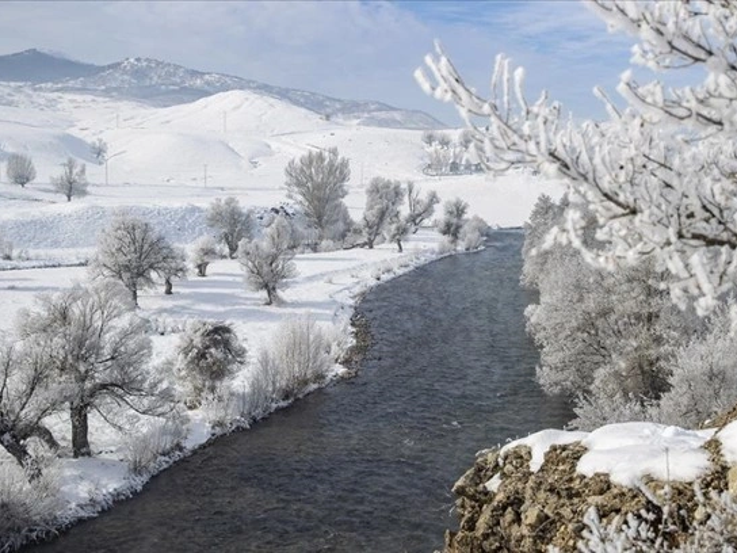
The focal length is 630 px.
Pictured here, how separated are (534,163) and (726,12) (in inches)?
53.6

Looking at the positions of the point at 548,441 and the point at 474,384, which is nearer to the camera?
the point at 548,441

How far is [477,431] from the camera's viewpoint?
23.1m

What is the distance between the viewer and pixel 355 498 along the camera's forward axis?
19279 millimetres

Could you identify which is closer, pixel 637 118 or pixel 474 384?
pixel 637 118

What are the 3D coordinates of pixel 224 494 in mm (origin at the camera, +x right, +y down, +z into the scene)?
(-4472, 6758, 19767)

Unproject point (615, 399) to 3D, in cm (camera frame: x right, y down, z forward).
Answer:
(779, 386, 1955)

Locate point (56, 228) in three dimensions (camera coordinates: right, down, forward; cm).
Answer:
(-3532, -544, 7281)

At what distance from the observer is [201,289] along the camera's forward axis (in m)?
48.9

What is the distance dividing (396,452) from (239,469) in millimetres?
5375

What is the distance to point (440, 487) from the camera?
19.4m

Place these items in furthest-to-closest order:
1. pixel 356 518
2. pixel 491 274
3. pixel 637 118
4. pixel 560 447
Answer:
pixel 491 274
pixel 356 518
pixel 560 447
pixel 637 118

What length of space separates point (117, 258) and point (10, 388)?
81.0 ft

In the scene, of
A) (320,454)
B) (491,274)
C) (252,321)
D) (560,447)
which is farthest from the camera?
(491,274)

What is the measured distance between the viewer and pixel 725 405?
16.4 meters

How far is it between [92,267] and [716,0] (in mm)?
46596

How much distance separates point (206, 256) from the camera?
2174 inches

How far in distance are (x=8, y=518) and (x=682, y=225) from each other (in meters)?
19.1

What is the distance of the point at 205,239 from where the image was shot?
56388mm

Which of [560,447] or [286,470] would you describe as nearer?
[560,447]

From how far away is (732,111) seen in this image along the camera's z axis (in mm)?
3000

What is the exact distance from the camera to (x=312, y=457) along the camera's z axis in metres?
22.2

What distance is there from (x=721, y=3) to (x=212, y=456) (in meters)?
21.9
